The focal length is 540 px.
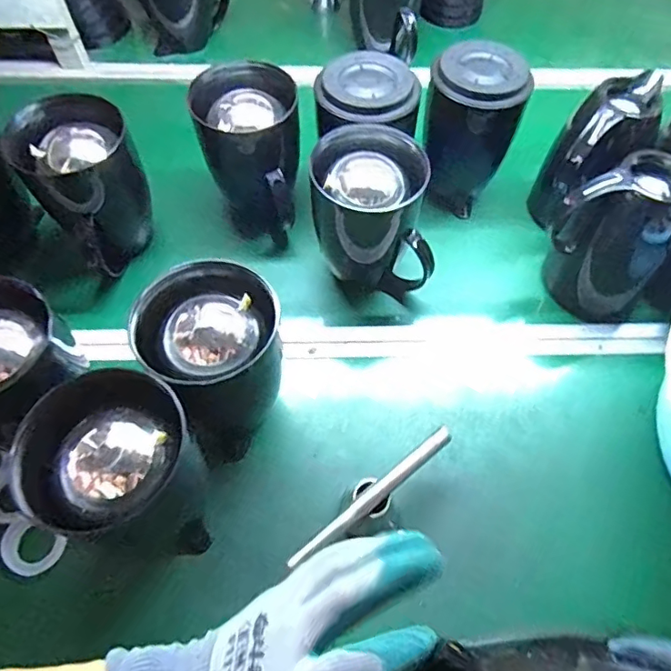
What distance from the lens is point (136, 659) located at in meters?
0.331

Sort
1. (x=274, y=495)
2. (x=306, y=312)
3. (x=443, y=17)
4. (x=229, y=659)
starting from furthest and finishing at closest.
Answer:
(x=443, y=17)
(x=306, y=312)
(x=274, y=495)
(x=229, y=659)

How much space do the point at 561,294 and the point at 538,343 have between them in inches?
3.11

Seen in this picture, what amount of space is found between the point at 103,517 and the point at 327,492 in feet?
0.792

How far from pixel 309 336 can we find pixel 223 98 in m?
0.309

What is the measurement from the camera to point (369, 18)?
2.951 ft

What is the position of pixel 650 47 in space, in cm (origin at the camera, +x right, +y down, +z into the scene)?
(63.1, -57.6, 102.6)

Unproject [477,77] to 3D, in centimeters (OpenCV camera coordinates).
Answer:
(17.4, -31.5, 63.7)

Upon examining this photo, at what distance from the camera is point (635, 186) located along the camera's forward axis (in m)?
0.555

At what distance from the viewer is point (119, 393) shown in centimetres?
44.8

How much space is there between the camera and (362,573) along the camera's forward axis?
0.296 metres

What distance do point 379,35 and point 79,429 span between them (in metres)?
0.814

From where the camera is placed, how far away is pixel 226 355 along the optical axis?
1.645 feet

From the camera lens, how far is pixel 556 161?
0.699 metres

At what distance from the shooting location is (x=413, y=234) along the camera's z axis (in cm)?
62.2

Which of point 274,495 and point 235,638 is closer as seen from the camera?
point 235,638

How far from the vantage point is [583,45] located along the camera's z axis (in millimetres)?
1042

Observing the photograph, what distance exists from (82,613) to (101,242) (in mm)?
413

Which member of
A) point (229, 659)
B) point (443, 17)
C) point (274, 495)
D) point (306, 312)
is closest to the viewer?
point (229, 659)

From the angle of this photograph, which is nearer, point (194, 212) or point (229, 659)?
point (229, 659)

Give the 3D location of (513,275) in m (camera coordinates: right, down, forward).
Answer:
(0.256, -0.087, 0.755)

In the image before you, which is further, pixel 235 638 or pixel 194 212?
pixel 194 212

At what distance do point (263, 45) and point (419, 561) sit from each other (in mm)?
1182
